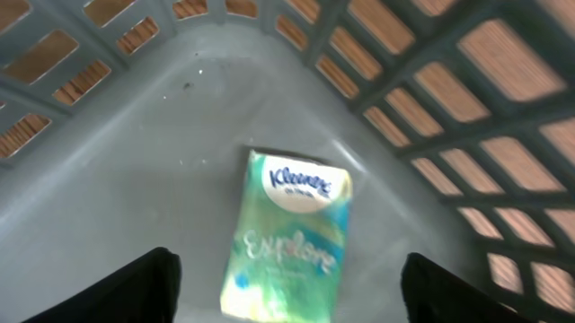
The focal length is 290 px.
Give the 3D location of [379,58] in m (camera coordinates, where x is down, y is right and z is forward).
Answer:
(-0.040, 0.035, 0.111)

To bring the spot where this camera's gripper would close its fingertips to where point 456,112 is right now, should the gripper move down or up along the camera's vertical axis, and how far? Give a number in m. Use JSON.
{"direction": "up", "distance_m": 0.051}

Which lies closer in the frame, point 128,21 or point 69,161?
point 128,21

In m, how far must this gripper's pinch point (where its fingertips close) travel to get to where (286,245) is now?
0.043

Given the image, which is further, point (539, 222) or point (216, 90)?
point (216, 90)

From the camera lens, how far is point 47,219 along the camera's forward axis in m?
0.151

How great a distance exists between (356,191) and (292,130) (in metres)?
0.050

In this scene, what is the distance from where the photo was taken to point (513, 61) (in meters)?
0.075

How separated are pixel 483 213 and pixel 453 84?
0.075 metres

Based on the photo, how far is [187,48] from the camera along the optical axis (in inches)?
6.28

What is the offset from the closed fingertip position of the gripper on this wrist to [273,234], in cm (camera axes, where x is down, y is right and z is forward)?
(0.0, -0.6, 4.3)

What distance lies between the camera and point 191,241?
0.158 meters

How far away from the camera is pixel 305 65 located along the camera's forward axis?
15.5 centimetres

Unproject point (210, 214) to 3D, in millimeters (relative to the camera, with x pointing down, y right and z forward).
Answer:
(29, -43, 160)

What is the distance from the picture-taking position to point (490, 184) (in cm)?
11.8

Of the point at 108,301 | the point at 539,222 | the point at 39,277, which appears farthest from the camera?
the point at 39,277

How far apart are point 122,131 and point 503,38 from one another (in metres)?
0.169

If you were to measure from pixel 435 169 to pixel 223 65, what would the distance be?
12.5 cm

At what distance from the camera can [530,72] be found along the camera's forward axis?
7.4 centimetres

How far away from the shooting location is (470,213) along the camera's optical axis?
0.145 meters

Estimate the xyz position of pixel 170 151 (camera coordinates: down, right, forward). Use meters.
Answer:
(-0.006, -0.065, 0.160)

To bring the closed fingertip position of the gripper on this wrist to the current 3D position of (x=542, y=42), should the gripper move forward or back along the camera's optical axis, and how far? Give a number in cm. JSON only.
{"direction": "back", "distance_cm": 2.8}

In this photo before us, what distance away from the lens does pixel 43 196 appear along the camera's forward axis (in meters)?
0.150

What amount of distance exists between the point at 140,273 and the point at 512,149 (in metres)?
0.120

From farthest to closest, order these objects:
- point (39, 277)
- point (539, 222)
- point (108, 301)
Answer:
point (39, 277) > point (539, 222) > point (108, 301)

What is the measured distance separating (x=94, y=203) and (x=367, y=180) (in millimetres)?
149
